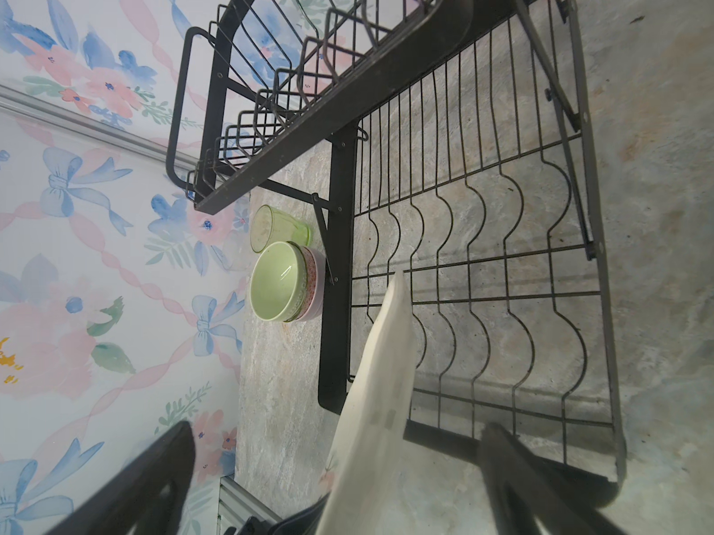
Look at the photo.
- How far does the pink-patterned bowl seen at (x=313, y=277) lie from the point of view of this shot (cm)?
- ~42.1 cm
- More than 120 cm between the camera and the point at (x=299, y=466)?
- no
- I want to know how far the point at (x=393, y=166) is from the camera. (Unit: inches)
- ~16.3 in
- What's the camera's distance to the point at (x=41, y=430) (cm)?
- ~48.6 cm
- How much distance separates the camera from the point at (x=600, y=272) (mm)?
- ~261 mm
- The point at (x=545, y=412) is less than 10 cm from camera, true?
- no
